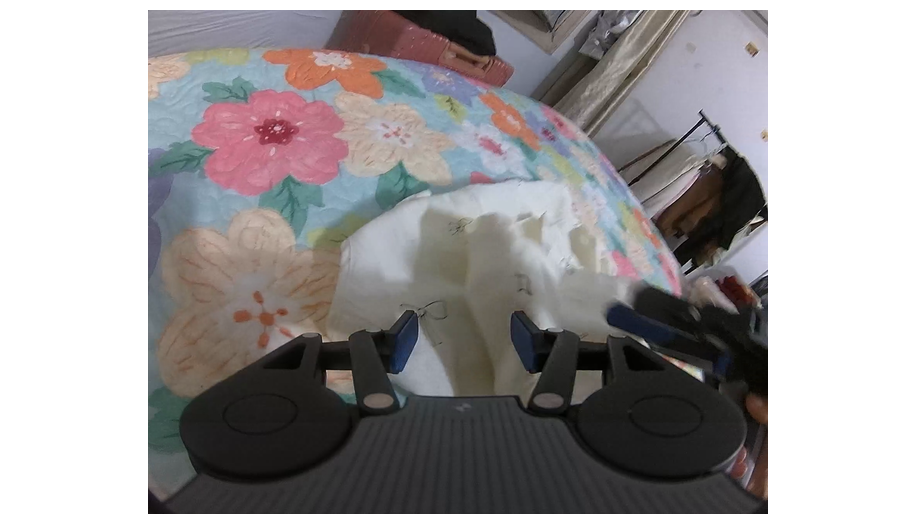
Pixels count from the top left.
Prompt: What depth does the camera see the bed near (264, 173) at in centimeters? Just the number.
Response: 18.8

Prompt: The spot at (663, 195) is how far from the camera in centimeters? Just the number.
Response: 100.8

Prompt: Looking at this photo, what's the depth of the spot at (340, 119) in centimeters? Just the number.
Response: 27.1

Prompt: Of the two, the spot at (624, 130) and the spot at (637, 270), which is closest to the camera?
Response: spot at (637, 270)

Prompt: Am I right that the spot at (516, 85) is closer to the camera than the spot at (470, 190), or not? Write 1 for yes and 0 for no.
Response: 0

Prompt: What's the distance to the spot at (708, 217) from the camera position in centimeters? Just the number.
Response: 93.0

